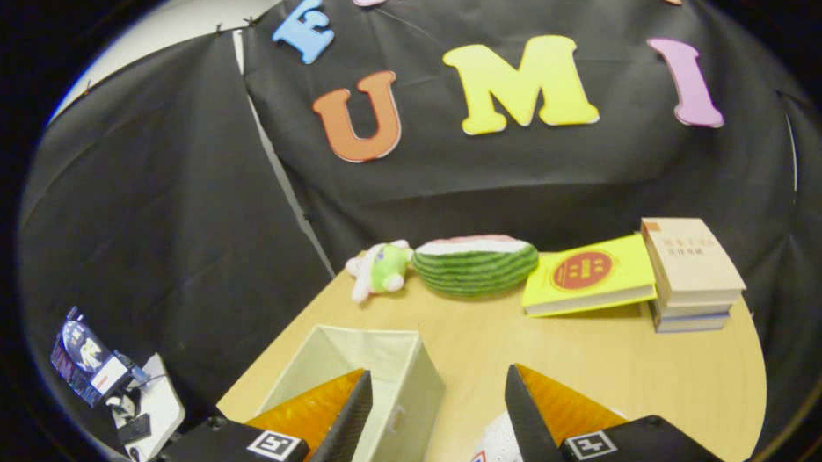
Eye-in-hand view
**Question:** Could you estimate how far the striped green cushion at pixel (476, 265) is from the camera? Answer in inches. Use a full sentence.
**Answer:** From where the picture was taken, the striped green cushion at pixel (476, 265) is about 23.4 in away.

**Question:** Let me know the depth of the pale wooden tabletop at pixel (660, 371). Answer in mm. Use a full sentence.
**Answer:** From the viewpoint of this photo, the pale wooden tabletop at pixel (660, 371) is 355 mm away.

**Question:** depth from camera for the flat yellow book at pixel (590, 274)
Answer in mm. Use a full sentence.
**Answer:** The range from the camera to the flat yellow book at pixel (590, 274) is 511 mm.

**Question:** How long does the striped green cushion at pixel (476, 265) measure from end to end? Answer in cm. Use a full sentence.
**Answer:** The actual length of the striped green cushion at pixel (476, 265) is close to 28.3 cm.

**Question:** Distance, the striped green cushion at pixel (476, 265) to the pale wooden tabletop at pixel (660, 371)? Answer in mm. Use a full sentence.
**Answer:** From the striped green cushion at pixel (476, 265) to the pale wooden tabletop at pixel (660, 371) it is 439 mm.

